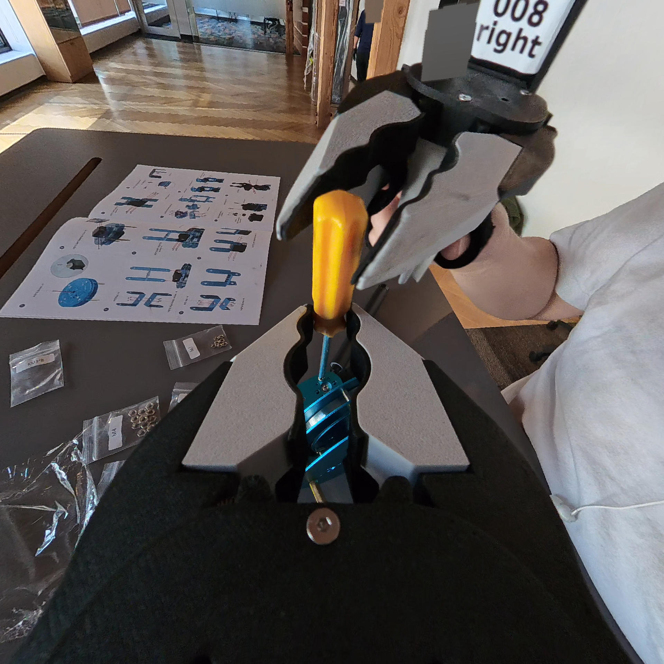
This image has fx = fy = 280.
Prompt: How far is the blue metal assembly near 325,413 from where the picture was taken?
A) 18.4 centimeters
B) 31.1 centimeters
Response: A

Prompt: Figure out whether the dark table near 107,352 or the screwdriver near 336,258 is nearer the camera.
A) the screwdriver
B) the dark table
Response: A

Prompt: From where the camera stands, is the spot at pixel 316,28 or the instruction sheet near 154,247 closer?
A) the spot at pixel 316,28
B) the instruction sheet near 154,247
Response: B

Prompt: At what distance from the camera does the spot at pixel 568,395 appear?
A) 40.7 centimeters
B) 16.2 centimeters
C) 25.7 centimeters
Response: C

Prompt: What's the depth of the spot at pixel 598,59 in this frame?
A) 84.6 centimeters
B) 185.7 centimeters
Response: B

Prompt: What distance separates the spot at pixel 201,320 from the camera?
A) 33.6 centimeters
B) 21.7 centimeters
Response: A

Prompt: Which sits closer to the camera, the spot at pixel 662,125 or the spot at pixel 203,301, in this frame?
A) the spot at pixel 203,301
B) the spot at pixel 662,125
Response: A

Prompt: So how far is the blue metal assembly near 325,413 from the screwdriver near 336,258?
A) 5.3 centimeters
B) 8.0 centimeters
C) 3.5 centimeters
D) 12.1 centimeters
Response: D

